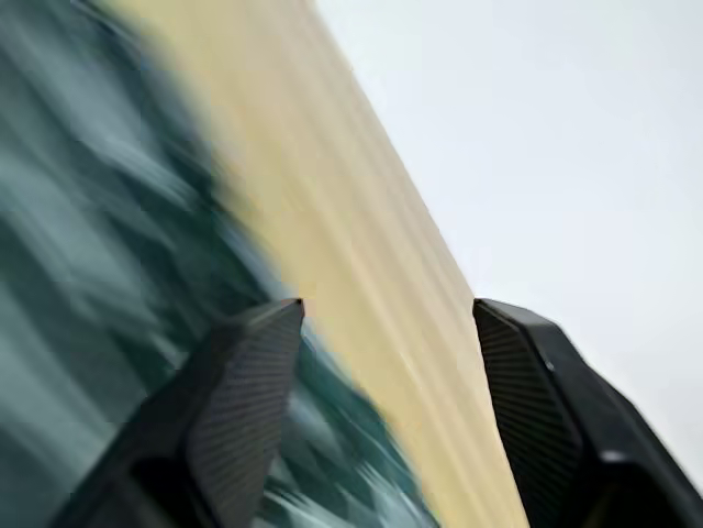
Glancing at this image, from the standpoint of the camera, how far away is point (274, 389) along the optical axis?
81 mm

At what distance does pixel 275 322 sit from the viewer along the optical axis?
0.081m

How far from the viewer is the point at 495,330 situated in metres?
0.082

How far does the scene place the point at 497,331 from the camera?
0.266 ft

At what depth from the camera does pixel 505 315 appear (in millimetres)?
78

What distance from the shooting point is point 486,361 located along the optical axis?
92mm

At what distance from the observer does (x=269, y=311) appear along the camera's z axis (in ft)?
0.271

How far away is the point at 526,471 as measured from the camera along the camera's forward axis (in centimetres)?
6.9
